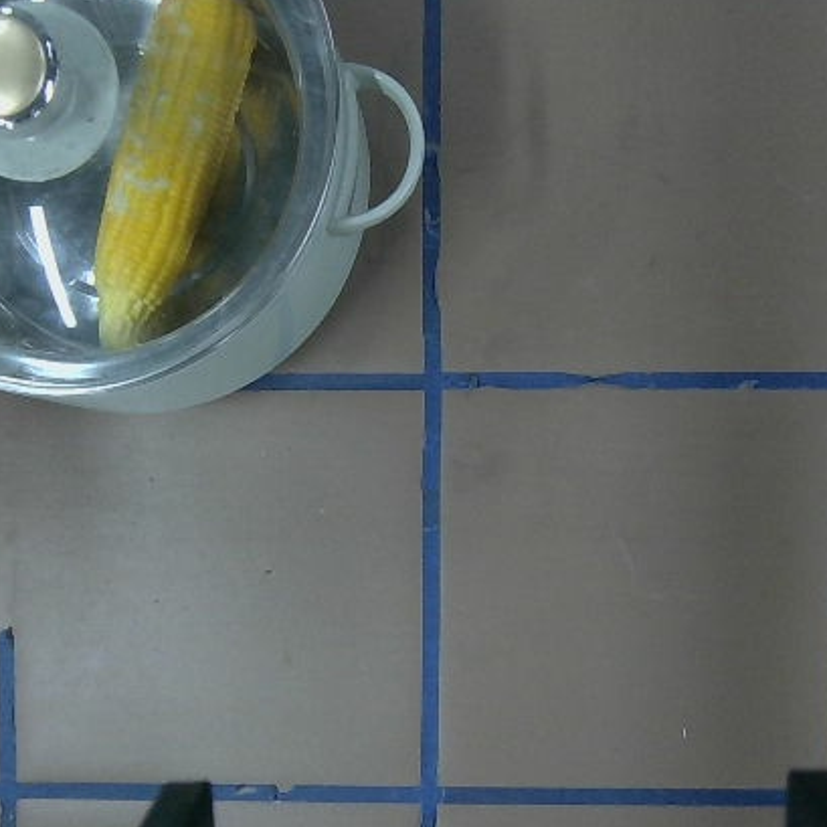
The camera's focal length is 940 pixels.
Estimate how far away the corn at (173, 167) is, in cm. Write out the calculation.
True size ≈ 4.6 cm
Edge pixels: (118, 152), (217, 180)
Apparent size = sqrt((217 - 118)^2 + (180 - 152)^2) = 103 px
Distance = focal length * true size / apparent size = 940 * 4.6 / 103 = 42.0 cm
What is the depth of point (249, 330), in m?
0.408
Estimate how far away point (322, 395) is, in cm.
53.3
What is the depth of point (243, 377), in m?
0.483
